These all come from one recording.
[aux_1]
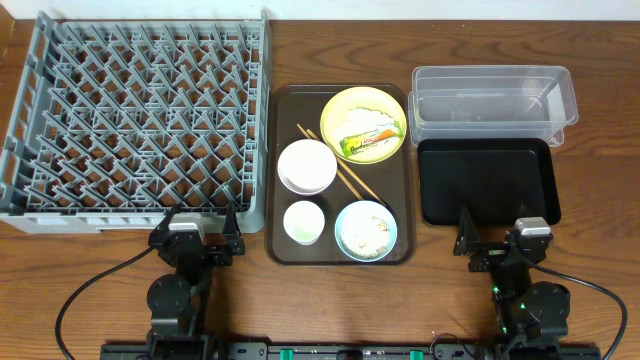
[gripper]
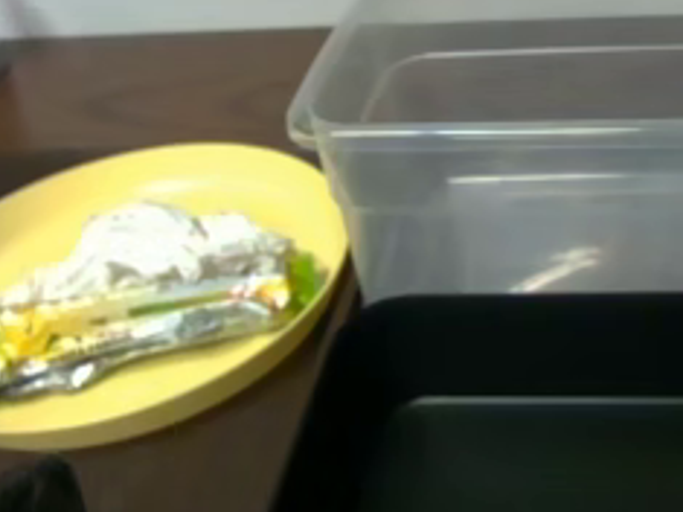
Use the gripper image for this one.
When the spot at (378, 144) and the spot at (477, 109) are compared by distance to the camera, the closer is the spot at (378, 144).
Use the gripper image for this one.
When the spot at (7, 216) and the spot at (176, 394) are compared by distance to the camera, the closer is the spot at (176, 394).
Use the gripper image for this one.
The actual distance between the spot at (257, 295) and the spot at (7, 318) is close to 98 mm.
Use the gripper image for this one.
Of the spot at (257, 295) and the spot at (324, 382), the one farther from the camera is the spot at (257, 295).
